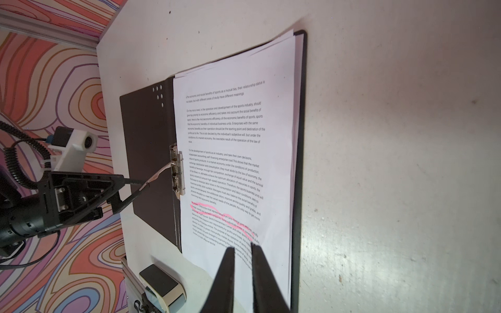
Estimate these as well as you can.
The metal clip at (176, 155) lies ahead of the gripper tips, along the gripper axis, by 220 mm.
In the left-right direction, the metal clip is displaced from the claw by 113 mm to the left.
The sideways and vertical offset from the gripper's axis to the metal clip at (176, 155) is 113 mm to the left and 55 mm down.
